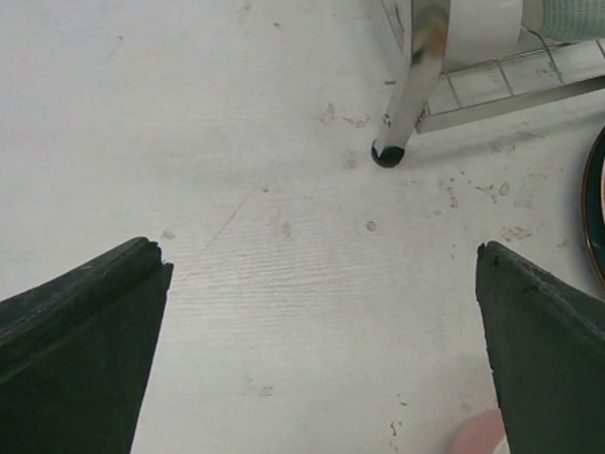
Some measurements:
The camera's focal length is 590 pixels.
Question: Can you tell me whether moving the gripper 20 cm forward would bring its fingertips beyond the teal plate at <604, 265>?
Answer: Yep.

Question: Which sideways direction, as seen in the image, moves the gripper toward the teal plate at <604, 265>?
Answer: right

